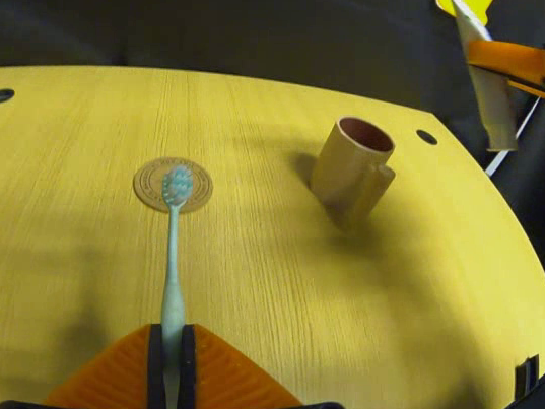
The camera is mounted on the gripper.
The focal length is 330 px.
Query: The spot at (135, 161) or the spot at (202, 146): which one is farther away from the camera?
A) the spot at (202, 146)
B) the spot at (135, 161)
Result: A) the spot at (202, 146)
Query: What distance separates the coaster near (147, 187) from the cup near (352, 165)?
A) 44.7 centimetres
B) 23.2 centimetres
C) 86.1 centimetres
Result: B) 23.2 centimetres
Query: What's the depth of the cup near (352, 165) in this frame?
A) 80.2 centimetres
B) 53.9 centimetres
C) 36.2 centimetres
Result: C) 36.2 centimetres
